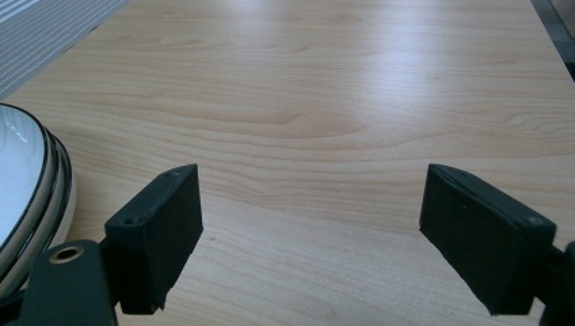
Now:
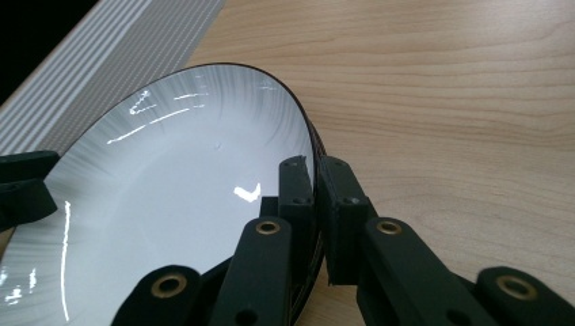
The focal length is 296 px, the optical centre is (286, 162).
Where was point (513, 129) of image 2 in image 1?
[241, 189]
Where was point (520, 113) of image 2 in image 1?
[250, 177]
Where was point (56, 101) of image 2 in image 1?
out of view
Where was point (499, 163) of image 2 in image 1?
[223, 214]
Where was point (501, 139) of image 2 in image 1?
[231, 195]
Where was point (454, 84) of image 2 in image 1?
[219, 149]
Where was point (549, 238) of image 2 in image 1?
[230, 273]
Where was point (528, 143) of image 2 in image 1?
[246, 200]
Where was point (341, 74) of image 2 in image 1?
[144, 127]
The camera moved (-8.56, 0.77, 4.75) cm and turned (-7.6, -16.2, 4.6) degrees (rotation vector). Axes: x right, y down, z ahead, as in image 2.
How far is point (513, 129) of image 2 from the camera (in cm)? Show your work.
Same point in image 1: (241, 189)
Lens distortion: small
Without the rotation = (241, 189) rotated by (7.6, 16.2, -4.6) degrees = (326, 150)
Parallax in x = 326 - 513 = -187 px
Pixels from centre = 326 - 286 = 40 px
Depth = (focal length · move right - pixels from centre · move ahead) / parallax = (296 · (-8.56) - 40 · 4.75) / (-187) = (-2533.76 - 190) / (-187) = -2723.76 / (-187) = 14.6 cm
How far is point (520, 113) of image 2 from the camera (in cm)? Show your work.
Same point in image 1: (250, 177)
Lens distortion: small
Without the rotation = (250, 177) rotated by (7.6, 16.2, -4.6) degrees = (334, 137)
Parallax in x = 334 - 520 = -186 px
Pixels from centre = 334 - 286 = 48 px
Depth = (focal length · move right - pixels from centre · move ahead) / parallax = (296 · (-8.56) - 48 · 4.75) / (-186) = (-2533.76 - 228) / (-186) = -2761.76 / (-186) = 14.8 cm
